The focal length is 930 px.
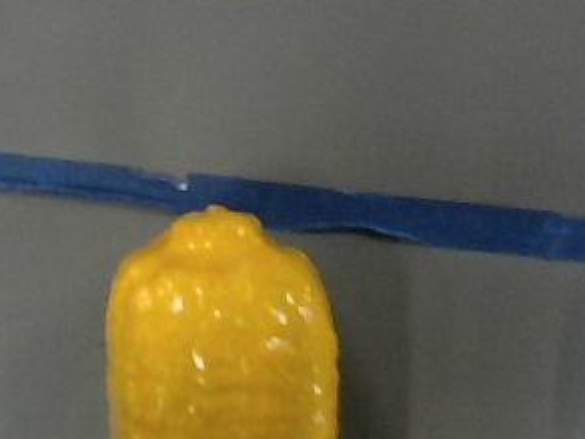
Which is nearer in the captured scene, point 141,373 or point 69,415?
point 141,373

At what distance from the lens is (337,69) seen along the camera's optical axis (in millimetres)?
193

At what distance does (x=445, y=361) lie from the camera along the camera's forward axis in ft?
0.651

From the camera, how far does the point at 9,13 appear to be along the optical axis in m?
0.182

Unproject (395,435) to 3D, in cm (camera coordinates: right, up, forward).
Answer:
(2.2, -4.6, 19.7)

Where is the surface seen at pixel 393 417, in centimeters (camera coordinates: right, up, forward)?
(2.1, -4.2, 19.7)

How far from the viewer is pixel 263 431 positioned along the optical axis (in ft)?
0.513

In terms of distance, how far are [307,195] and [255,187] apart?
0.011 meters

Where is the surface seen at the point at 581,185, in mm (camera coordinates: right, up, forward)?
(60, 7, 202)

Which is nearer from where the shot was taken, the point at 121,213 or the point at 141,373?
the point at 141,373

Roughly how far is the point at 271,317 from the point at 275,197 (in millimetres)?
40

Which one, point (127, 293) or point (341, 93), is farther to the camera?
point (341, 93)

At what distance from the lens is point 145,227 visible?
7.38 inches

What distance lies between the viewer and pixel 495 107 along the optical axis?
0.198 metres

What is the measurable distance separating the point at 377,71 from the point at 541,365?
7.1 cm

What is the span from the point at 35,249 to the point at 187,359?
4.8 centimetres

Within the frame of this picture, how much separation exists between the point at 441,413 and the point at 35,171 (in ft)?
0.324

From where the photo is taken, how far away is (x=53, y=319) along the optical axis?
0.607ft

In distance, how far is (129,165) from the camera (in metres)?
0.187

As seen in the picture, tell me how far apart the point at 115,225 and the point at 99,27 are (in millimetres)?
40

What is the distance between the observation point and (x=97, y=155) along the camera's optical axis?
18.6 centimetres
